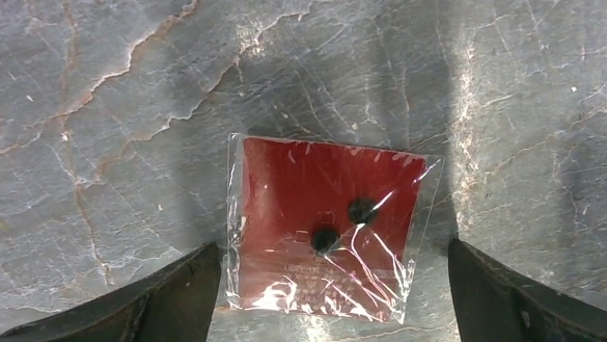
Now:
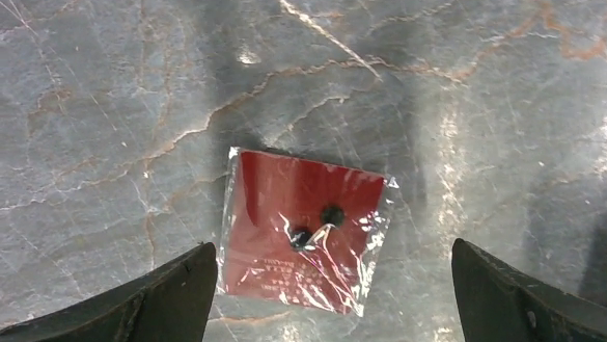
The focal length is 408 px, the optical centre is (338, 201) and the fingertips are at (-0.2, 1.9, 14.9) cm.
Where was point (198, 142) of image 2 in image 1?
[122, 89]
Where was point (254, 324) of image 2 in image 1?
[225, 313]
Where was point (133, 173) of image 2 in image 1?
[48, 135]
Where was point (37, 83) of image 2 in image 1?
out of view
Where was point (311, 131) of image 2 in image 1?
[264, 63]
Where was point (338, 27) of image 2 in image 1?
out of view
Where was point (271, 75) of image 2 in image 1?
out of view
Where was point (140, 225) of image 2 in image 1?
[69, 201]
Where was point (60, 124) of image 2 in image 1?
out of view
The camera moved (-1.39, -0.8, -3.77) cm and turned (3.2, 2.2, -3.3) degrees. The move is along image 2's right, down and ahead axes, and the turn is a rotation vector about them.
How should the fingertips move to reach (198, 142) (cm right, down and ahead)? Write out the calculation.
Match in image 1: (122, 89)
Lens distortion: small
Corrected for the turn = (122, 89) rotated by (-3.2, -2.2, 3.3) degrees = (111, 98)
Parallax in x = 111 - 198 = -87 px
Pixels from centre = 111 - 338 = -227 px
Depth = (focal length · move right - pixels from centre · move ahead) / parallax = (408 · (-1.39) - (-227) · (-3.77)) / (-87) = (-567.12 - 855.79) / (-87) = -1422.91 / (-87) = 16.4 cm
Right of the camera = (x - centre x) · depth / focal length = (198 - 338) · 16.4 / 408 = -5.6 cm
Down from the camera = (y - centre y) · depth / focal length = (142 - 201) · 16.4 / 408 = -2.4 cm
Offset = (right, down, depth) - fingertips = (-5.6, -2.4, 16.4) - (-0.2, 1.9, 14.9) = (-5.4, -4.3, 1.5) cm
If I closed now, would that point be between the fingertips? no
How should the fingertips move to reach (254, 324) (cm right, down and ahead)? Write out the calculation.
Match in image 1: (225, 313)
Lens distortion: small
Corrected for the turn = (225, 313) rotated by (-3.2, -2.2, 3.3) degrees = (199, 332)
Parallax in x = 199 - 254 = -55 px
Pixels from centre = 199 - 338 = -139 px
Depth = (focal length · move right - pixels from centre · move ahead) / parallax = (408 · (-1.39) - (-139) · (-3.77)) / (-55) = (-567.12 - 524.03) / (-55) = -1091.15 / (-55) = 19.8 cm
Right of the camera = (x - centre x) · depth / focal length = (254 - 338) · 19.8 / 408 = -4.1 cm
Down from the camera = (y - centre y) · depth / focal length = (324 - 201) · 19.8 / 408 = 6.0 cm
Offset = (right, down, depth) - fingertips = (-4.1, 6.0, 19.8) - (-0.2, 1.9, 14.9) = (-3.9, 4.1, 4.9) cm
If I closed now, would that point be between the fingertips? no
